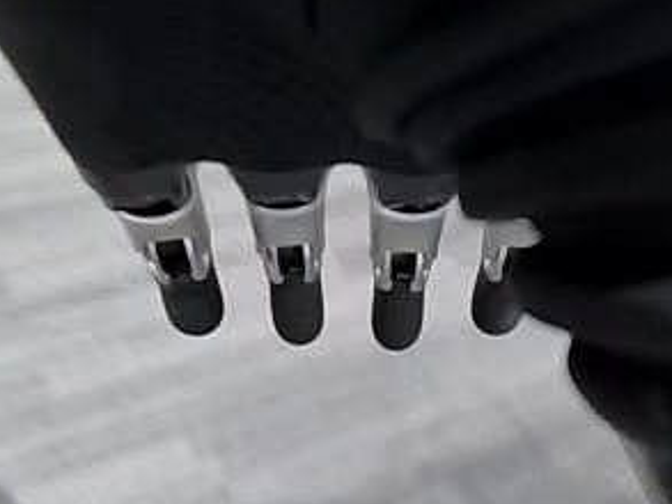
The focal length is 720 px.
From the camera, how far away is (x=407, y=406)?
709 mm

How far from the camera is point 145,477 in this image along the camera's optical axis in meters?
0.617

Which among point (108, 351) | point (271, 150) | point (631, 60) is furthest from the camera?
point (108, 351)

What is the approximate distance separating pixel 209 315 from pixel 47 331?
0.515 m

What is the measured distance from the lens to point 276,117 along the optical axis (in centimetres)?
8.8

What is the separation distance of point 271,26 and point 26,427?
617 mm

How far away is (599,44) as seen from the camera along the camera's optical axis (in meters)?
0.053

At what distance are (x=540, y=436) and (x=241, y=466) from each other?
32.3cm

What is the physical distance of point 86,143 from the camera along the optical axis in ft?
0.334

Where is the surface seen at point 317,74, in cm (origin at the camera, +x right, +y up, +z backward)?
(-0.2, 1.7, -7.8)

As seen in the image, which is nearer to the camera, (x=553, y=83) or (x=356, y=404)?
(x=553, y=83)

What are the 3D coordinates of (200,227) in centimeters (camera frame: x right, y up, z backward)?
(-2.7, 0.4, -15.3)

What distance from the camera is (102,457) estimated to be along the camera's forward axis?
615 mm

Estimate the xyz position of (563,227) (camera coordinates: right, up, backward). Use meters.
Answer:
(0.021, 0.002, -0.065)

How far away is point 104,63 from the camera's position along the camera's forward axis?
8.4cm

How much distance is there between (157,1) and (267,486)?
0.616 m

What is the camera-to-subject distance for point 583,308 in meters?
0.063

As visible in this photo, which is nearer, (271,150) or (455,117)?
(455,117)

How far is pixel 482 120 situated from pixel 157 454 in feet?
2.029

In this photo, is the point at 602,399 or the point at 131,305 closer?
the point at 602,399

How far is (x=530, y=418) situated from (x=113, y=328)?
0.431 meters

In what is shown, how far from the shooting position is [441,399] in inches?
28.48

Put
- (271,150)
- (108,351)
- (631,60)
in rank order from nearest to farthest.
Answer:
(631,60), (271,150), (108,351)
